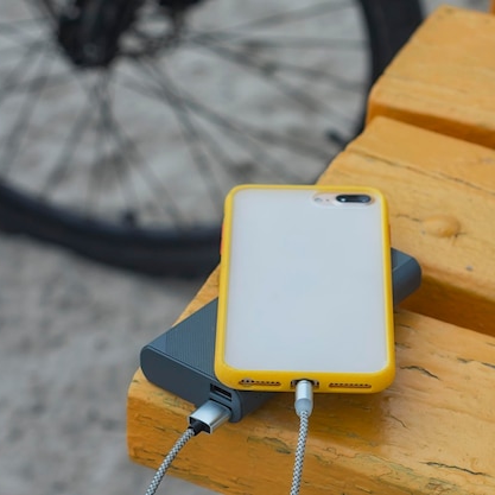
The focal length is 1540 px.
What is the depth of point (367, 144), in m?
0.90
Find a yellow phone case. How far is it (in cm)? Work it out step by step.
Position in the image: (305, 290)
Edge pixels: (298, 185), (317, 389)
Size in pixels = √((317 − 298)² + (389 − 185)²) = 205 px
Actual size ≈ 10.3 cm
Distance = focal length × actual size / size in pixels = 1540 × 10.3 / 205 = 77.4 cm
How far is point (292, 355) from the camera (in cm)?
74.1
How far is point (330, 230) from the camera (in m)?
0.81
